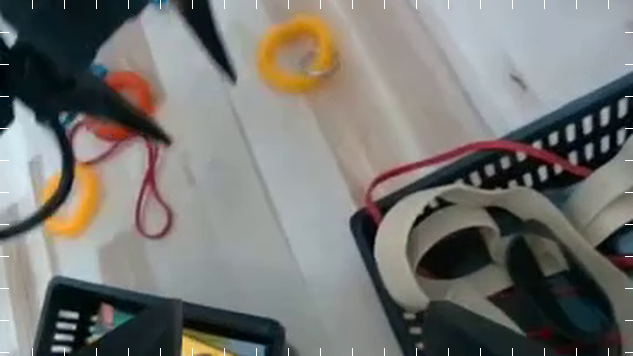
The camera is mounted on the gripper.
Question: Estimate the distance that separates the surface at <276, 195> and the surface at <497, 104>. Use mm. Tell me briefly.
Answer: Around 130 mm, point to point.

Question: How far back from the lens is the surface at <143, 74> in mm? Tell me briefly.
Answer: Maybe 399 mm.

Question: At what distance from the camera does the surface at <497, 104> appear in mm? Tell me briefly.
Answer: Its depth is about 302 mm.

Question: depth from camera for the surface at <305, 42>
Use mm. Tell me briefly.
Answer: Roughly 357 mm from the viewpoint.

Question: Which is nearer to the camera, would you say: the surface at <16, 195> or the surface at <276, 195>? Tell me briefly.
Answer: Looks like the surface at <276, 195>.

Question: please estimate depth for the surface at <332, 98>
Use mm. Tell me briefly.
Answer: About 338 mm from the camera.

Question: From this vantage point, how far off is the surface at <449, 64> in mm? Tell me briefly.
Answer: I'd estimate 318 mm.

